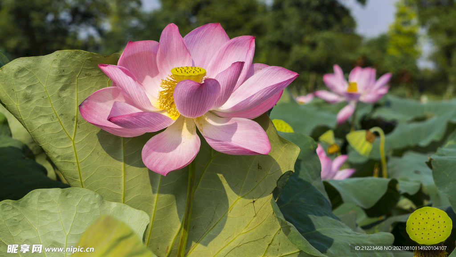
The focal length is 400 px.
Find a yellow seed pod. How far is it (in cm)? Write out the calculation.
Location: (429, 225)
Opposite edges: (406, 226), (452, 225)
Size in the image = √((452 − 406)² + (226 − 225)²) = 46 px
Actual size ≈ 5.2 cm
Distance from the camera = focal length × actual size ÷ size in the image = 400 × 5.2 ÷ 46 = 45.2 cm
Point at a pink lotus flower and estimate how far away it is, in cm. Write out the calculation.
Location: (189, 96)
Opposite edges: (79, 105), (296, 76)
Size in the image = √((296 − 79)² + (105 − 76)²) = 219 px
Actual size ≈ 20.7 cm
Distance from the camera = focal length × actual size ÷ size in the image = 400 × 20.7 ÷ 219 = 37.8 cm
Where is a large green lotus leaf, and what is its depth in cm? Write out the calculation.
Location: (317, 209)
Opposite edges: (281, 133), (347, 255)
Size in the image = √((347 − 281)² + (255 − 133)²) = 139 px
Actual size ≈ 17.3 cm
Distance from the camera = focal length × actual size ÷ size in the image = 400 × 17.3 ÷ 139 = 49.8 cm
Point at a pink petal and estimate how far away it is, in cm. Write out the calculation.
Location: (258, 89)
Opposite edges: (219, 111), (292, 71)
Size in the image = √((292 − 219)² + (111 − 71)²) = 83 px
Actual size ≈ 8.1 cm
Distance from the camera = focal length × actual size ÷ size in the image = 400 × 8.1 ÷ 83 = 39.0 cm
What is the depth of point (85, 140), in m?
0.39
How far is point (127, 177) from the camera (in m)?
0.40
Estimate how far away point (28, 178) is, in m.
0.48
